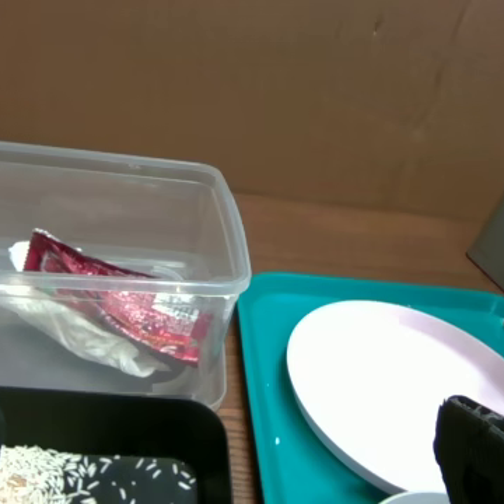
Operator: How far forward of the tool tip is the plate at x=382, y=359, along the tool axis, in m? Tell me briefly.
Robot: 0.217 m more.
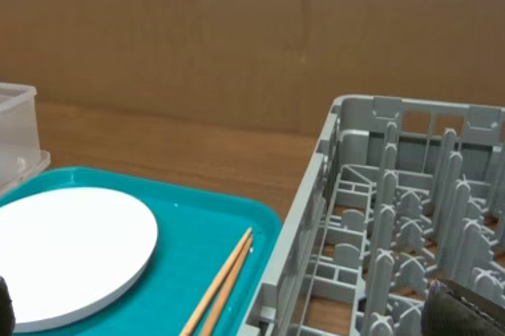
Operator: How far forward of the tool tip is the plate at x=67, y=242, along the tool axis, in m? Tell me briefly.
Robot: 0.261 m more.
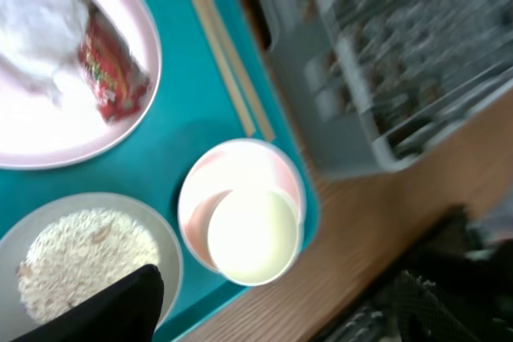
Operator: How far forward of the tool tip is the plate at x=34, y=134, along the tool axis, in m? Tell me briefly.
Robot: 0.152 m more.
